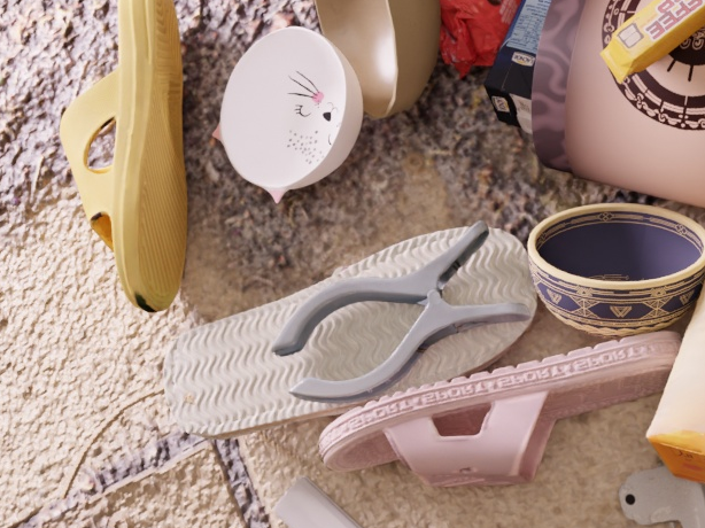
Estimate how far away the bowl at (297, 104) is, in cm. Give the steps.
Opposite edges: (233, 167), (344, 56)
Physical size ~ 11.4 cm
Size in the image = sqrt((344 - 233)**2 + (167 - 56)**2) = 157 px
Focal length ~ 1050 px
Depth = focal length * physical size / size in the image = 1050 * 11.4 / 157 = 76.2 cm
